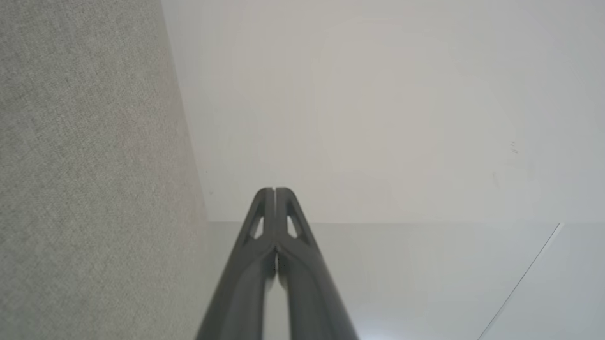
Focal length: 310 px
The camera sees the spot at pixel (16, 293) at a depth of 14 centimetres.
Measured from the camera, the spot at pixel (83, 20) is 17 centimetres away.
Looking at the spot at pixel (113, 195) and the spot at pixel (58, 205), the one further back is the spot at pixel (113, 195).
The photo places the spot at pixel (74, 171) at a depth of 17 centimetres.
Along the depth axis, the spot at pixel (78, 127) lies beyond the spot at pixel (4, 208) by 5 centimetres.
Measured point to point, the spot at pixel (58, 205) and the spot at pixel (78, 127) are 5 centimetres apart.
